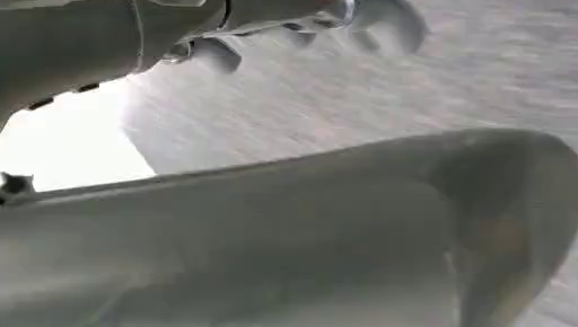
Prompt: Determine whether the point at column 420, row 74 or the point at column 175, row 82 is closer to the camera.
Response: The point at column 420, row 74

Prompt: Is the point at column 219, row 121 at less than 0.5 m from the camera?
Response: No

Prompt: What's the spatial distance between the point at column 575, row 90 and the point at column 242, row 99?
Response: 0.658 m

